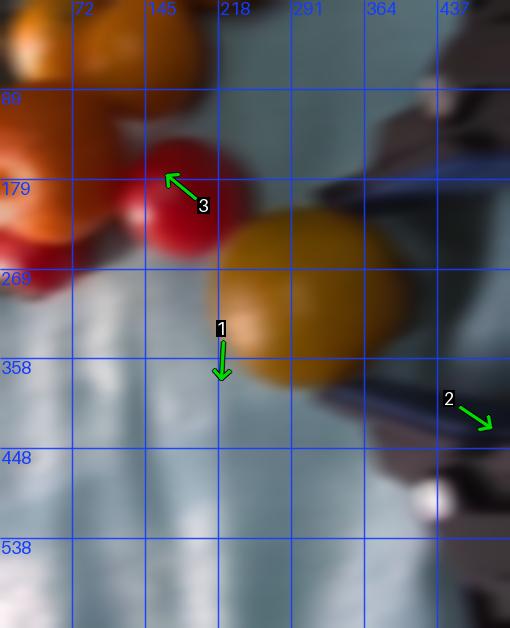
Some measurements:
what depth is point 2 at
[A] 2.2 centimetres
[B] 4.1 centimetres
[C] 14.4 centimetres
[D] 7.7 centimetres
D

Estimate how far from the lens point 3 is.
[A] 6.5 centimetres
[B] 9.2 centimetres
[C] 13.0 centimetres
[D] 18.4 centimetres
C

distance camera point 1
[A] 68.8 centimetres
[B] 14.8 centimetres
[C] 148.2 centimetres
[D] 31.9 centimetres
B

